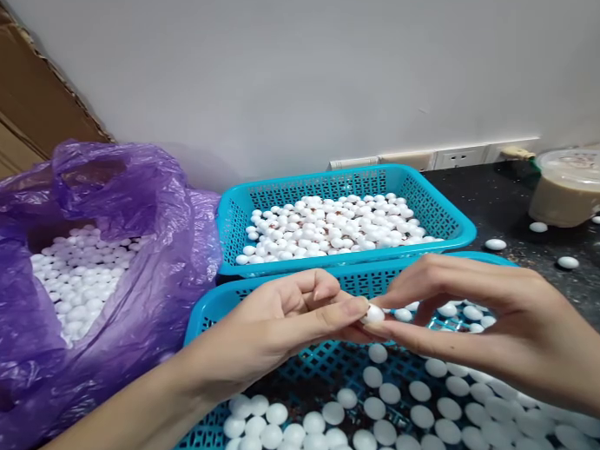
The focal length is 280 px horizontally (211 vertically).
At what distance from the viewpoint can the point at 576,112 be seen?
0.438 metres

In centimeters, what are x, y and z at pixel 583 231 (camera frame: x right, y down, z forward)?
(33.9, 0.8, 34.3)

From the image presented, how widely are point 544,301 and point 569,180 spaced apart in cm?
24.7

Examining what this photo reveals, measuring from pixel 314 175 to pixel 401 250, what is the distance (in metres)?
0.195

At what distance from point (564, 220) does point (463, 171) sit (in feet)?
0.608

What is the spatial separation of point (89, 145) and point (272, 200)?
25.3 cm

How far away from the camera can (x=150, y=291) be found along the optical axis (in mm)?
219

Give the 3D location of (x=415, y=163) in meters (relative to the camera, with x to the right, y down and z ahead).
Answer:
(0.201, -0.143, 0.475)

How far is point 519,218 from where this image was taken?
370 mm

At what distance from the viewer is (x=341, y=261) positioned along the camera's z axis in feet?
1.035

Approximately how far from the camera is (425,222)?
1.182ft

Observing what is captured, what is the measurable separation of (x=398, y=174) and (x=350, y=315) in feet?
1.035

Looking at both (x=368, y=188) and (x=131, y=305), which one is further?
(x=368, y=188)

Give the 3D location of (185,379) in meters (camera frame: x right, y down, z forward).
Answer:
(-0.059, 0.104, 0.154)

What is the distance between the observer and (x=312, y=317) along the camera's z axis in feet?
0.547

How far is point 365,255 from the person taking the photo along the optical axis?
0.316m

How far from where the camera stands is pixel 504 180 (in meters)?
0.445

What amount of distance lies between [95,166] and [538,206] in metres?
0.595

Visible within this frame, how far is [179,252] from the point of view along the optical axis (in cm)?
23.1
